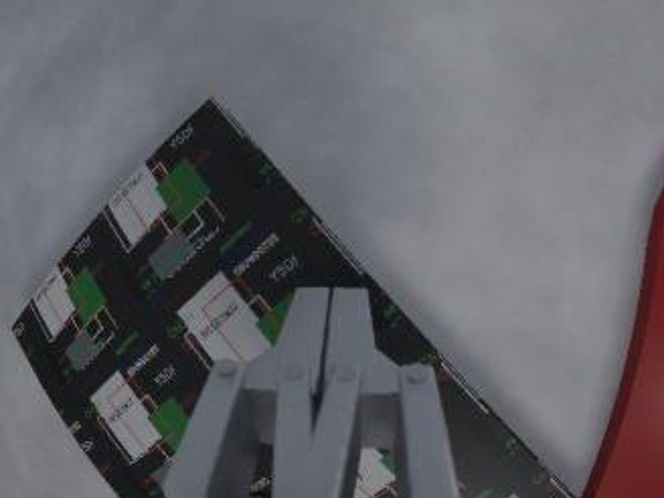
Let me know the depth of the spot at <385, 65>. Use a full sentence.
The picture puts the spot at <385, 65> at a depth of 15.2 centimeters.
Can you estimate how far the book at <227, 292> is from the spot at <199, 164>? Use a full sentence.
The vector from the spot at <199, 164> to the book at <227, 292> has a length of 4.8 centimeters.
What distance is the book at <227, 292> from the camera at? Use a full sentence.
From the viewpoint of this photo, the book at <227, 292> is 14.2 centimeters away.
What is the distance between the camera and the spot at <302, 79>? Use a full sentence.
In this image, the depth of the spot at <302, 79> is roughly 15.8 centimeters.
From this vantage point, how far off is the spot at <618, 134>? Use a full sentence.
Relative to the camera, the spot at <618, 134> sits at a depth of 13.5 centimeters.
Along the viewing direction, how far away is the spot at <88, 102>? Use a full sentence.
The depth of the spot at <88, 102> is 17.7 centimeters.
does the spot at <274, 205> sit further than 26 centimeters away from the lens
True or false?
False
